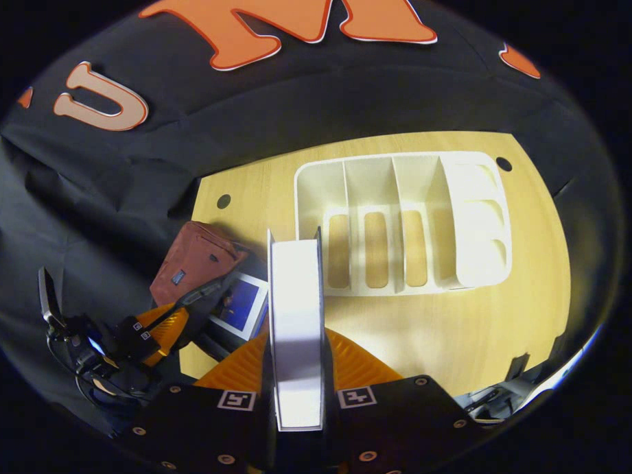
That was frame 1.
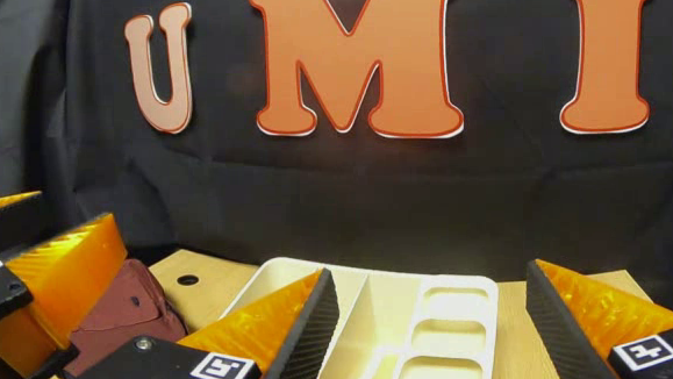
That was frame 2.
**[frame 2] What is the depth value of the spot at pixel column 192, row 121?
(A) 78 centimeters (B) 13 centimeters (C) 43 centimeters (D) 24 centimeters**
A

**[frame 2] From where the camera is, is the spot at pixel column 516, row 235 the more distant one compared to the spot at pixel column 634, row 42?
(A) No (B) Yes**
B

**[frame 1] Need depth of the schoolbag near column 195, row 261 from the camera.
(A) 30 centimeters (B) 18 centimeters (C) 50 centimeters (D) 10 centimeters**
C

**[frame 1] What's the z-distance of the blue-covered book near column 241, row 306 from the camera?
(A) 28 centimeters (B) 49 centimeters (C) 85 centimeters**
B

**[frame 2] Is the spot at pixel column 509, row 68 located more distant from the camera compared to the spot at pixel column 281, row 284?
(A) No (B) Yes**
A

